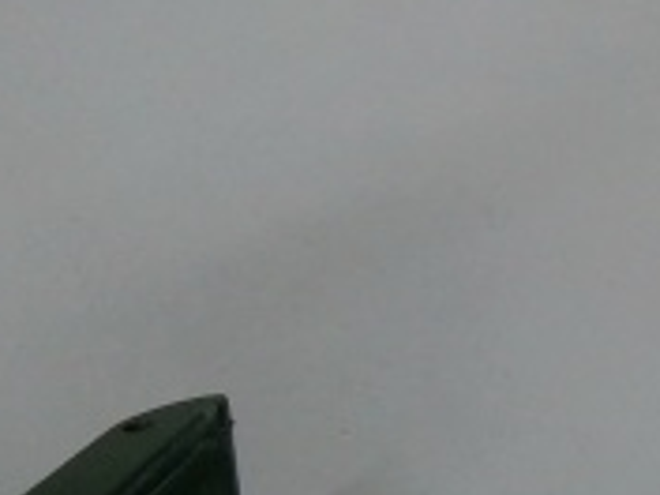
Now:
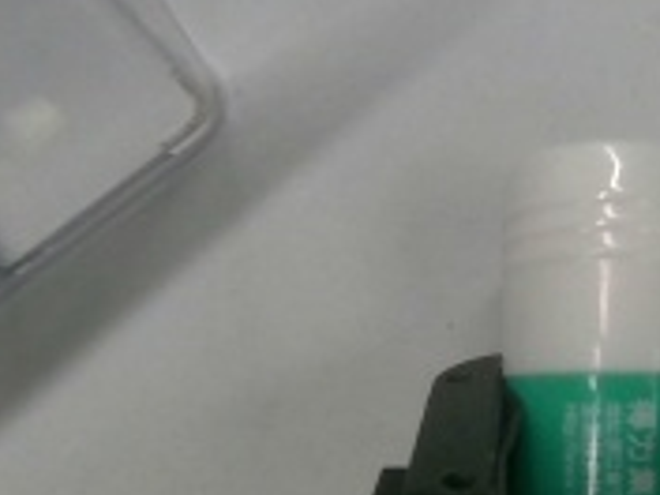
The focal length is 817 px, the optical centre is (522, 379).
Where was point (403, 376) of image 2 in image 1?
out of view
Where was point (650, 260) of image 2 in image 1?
out of view
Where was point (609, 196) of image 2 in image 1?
out of view
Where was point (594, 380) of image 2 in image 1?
out of view
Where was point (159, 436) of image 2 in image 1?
out of view
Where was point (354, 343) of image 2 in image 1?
out of view
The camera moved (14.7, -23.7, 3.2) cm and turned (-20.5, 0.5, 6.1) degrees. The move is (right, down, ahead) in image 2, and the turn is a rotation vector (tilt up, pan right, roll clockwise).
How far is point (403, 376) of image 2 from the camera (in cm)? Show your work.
Same point in image 1: out of view, so can't triangulate
Depth by eye ≈ 12.3 cm
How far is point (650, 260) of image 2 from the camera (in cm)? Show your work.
Same point in image 1: out of view, so can't triangulate
Depth by eye ≈ 7.7 cm
